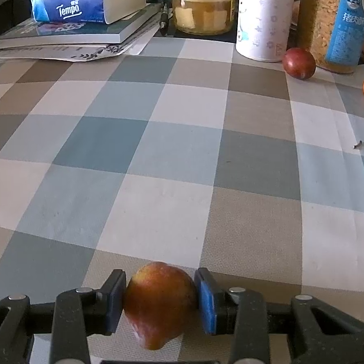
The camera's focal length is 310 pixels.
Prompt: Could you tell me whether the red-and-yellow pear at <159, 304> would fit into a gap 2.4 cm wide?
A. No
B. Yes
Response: A. No

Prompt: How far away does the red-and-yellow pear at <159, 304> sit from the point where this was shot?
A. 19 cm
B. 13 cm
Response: B. 13 cm

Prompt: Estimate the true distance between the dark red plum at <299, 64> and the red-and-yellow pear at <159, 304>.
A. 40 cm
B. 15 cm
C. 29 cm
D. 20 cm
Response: C. 29 cm

